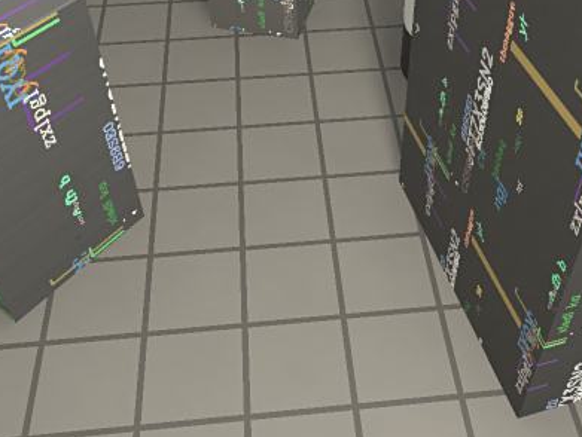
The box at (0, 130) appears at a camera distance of 35 centimeters.
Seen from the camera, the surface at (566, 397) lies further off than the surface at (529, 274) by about 5 centimeters.
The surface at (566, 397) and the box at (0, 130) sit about 29 centimeters from each other.
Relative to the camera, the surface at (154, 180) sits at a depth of 49 centimeters.
